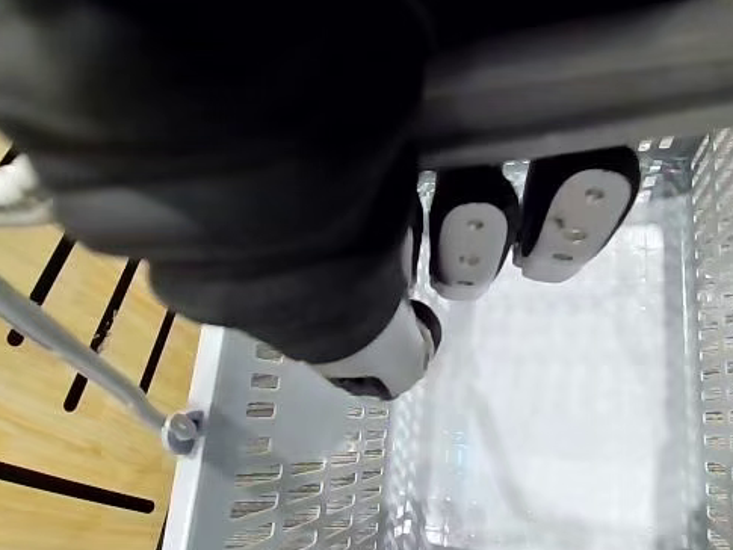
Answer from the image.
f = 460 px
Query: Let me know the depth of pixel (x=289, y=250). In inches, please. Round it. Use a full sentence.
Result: The depth of pixel (x=289, y=250) is 2 inches.
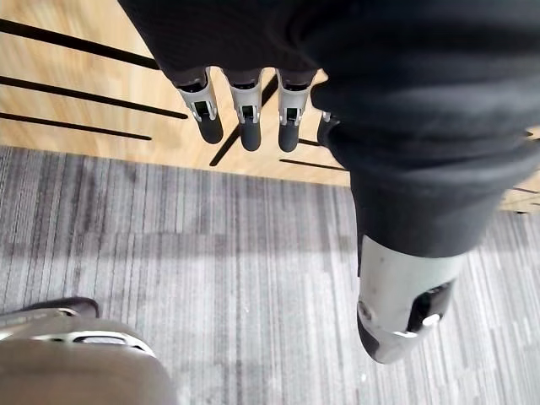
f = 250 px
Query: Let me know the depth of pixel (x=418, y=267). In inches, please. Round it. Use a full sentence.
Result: The depth of pixel (x=418, y=267) is 3 inches.
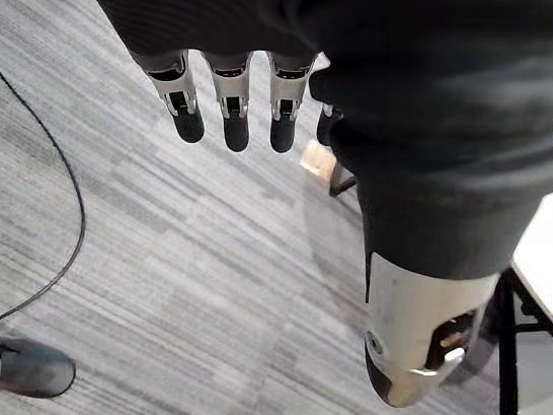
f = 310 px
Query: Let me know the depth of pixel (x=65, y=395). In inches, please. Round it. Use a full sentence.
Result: The depth of pixel (x=65, y=395) is 19 inches.
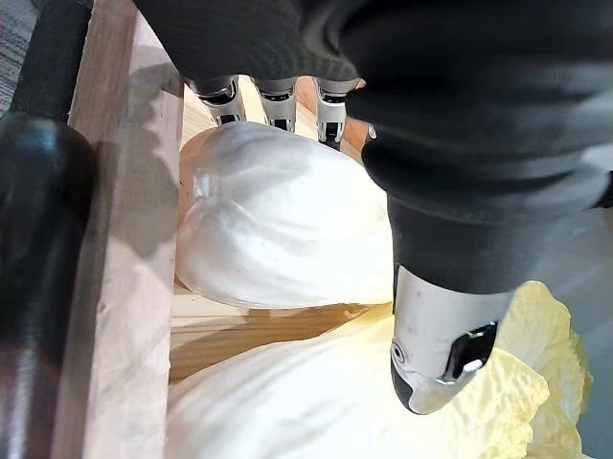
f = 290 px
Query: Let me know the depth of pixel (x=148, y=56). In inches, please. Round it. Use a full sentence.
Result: The depth of pixel (x=148, y=56) is 4 inches.
